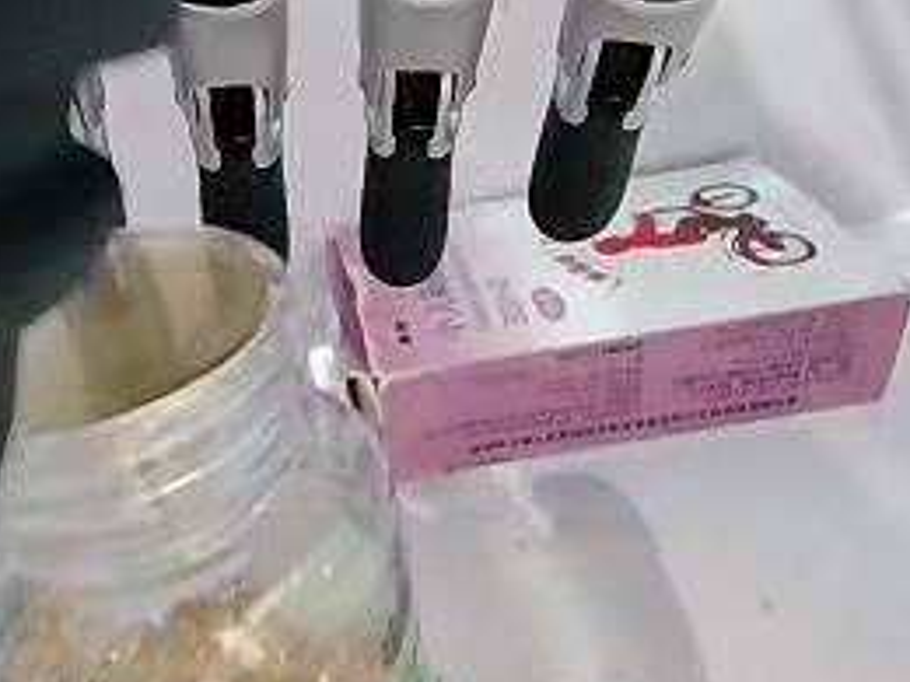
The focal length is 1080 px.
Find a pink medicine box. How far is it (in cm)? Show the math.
Location: (719, 306)
Opposite edges: (349, 358), (887, 266)
Size in the image = sqrt((887 - 349)**2 + (358 - 266)**2) = 546 px
Real size ~ 11.1 cm
Depth = focal length * real size / size in the image = 1080 * 11.1 / 546 = 22.0 cm
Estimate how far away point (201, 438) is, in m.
0.100
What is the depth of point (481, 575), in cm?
20.7
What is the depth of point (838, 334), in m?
0.217
